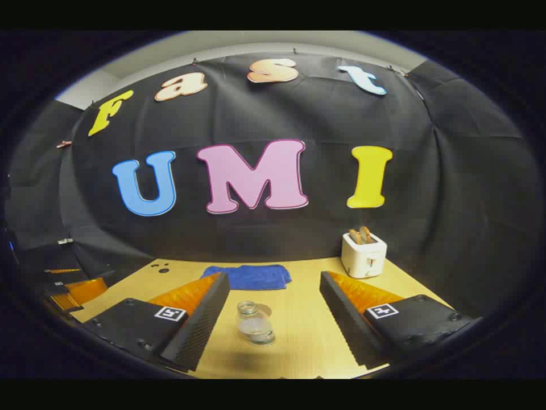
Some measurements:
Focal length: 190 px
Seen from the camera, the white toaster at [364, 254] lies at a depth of 56.7 cm.
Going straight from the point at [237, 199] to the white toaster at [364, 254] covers 52.2 cm.
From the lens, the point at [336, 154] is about 68.4 cm away.
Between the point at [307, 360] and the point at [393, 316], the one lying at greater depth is the point at [307, 360].
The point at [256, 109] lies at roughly 63.3 cm from the camera.
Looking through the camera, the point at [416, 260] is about 82.1 cm away.
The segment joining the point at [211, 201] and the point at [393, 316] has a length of 72.2 cm.
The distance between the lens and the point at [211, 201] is 71.3 cm.
